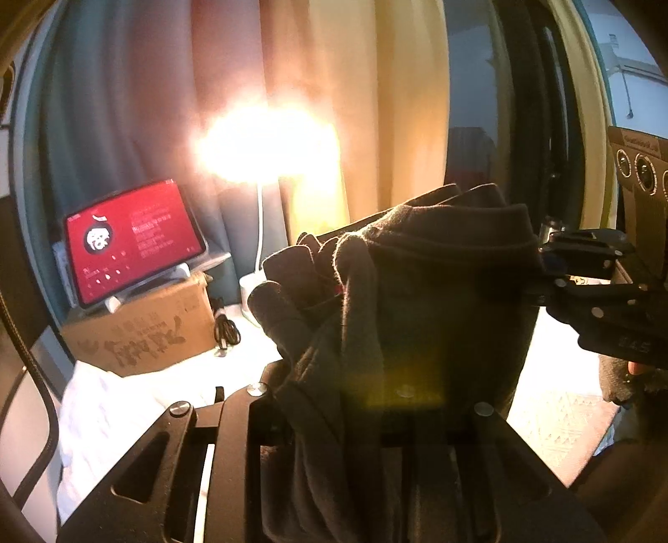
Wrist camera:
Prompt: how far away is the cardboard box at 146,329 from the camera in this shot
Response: 30.7 cm

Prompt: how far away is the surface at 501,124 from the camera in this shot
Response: 88.7 cm

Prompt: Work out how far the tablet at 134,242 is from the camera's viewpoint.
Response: 31.5 cm

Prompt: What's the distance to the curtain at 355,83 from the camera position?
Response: 37.0 cm

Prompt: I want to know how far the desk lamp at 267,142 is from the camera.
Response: 37.5 cm

